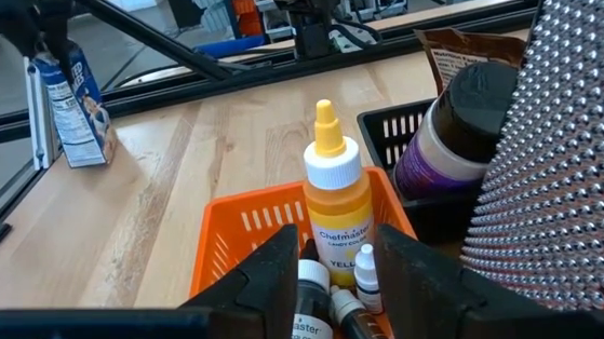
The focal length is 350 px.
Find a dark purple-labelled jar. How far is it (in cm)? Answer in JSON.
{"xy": [457, 127], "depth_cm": 16.1}
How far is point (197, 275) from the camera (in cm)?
17.7
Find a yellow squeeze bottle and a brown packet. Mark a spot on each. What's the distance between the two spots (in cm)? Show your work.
Yellow squeeze bottle: pixel (334, 202), depth ≈ 17.1 cm
Brown packet: pixel (470, 48), depth ≈ 19.8 cm
Offset in the image plane ≈ 11.8 cm
Depth offset = 19.8 - 17.1 = 2.7 cm
Straight-line distance = √(offset in the image plane² + depth offset²) = √(11.8² + 2.7²) = 12.1 cm
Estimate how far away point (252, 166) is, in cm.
34.8
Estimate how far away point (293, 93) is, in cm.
46.5
